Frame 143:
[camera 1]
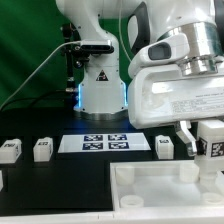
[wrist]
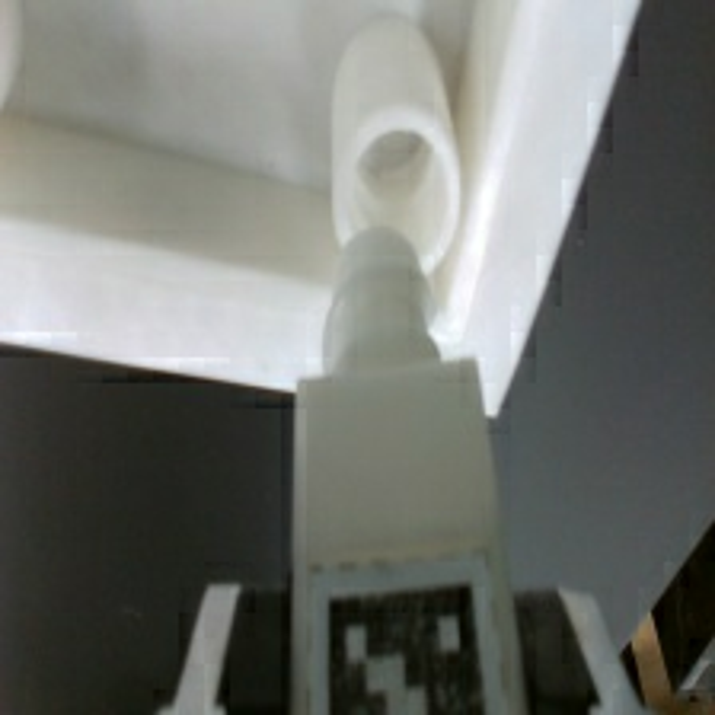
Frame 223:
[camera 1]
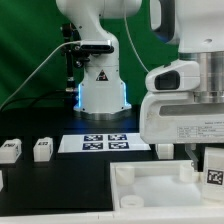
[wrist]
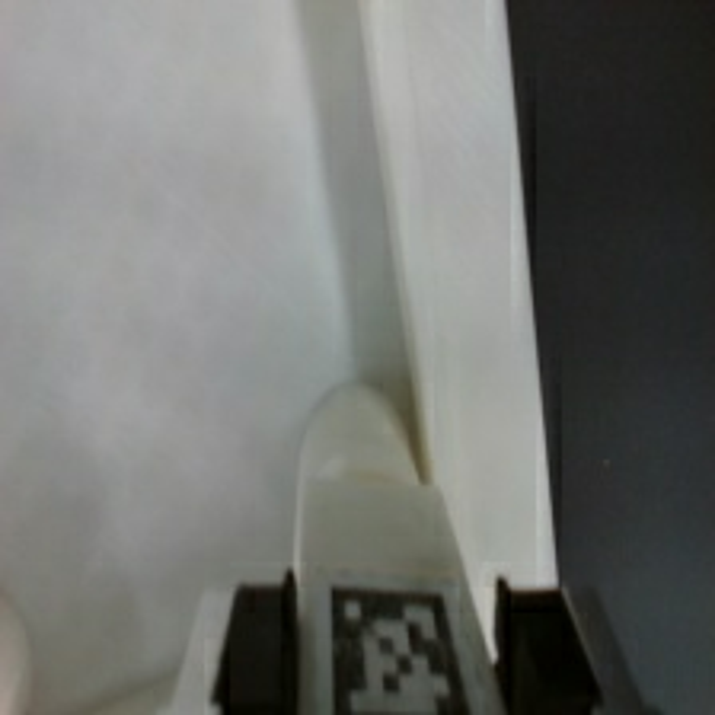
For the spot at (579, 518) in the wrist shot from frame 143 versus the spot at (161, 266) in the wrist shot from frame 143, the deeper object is the spot at (579, 518) in the wrist shot from frame 143.
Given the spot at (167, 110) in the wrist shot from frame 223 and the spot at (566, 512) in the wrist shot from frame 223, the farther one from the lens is the spot at (566, 512) in the wrist shot from frame 223.
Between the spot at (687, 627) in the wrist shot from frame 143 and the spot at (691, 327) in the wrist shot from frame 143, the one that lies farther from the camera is the spot at (687, 627) in the wrist shot from frame 143.
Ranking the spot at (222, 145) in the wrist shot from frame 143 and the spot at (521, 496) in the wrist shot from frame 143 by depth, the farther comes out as the spot at (521, 496) in the wrist shot from frame 143.
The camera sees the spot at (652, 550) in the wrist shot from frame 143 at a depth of 26 cm.
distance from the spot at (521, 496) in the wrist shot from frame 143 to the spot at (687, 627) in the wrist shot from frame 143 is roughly 95 cm
